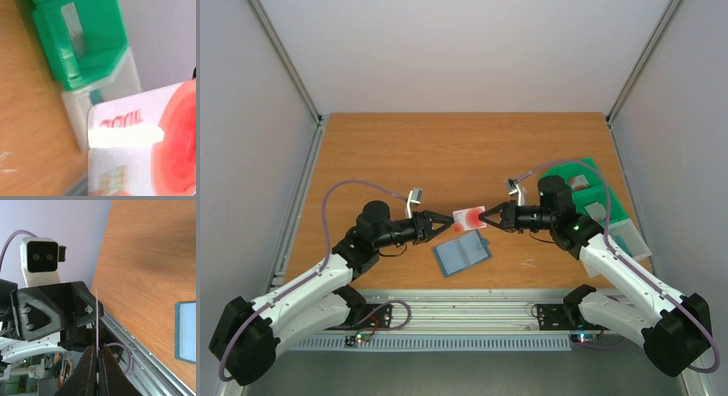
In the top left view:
[INFO] the card at (142, 161) depth value: 0.121 m
[INFO] camera range to the surface at (96, 82): 0.501 m
[INFO] greater camera distance (the surface at (118, 80), the surface at (130, 152)): The surface at (118, 80)
[INFO] distance from camera to the surface at (135, 14): 0.729 m
[INFO] 3D dist the card at (142, 161) to the surface at (96, 82): 0.383 m
[INFO] the surface at (139, 187) z-depth: 0.122 m
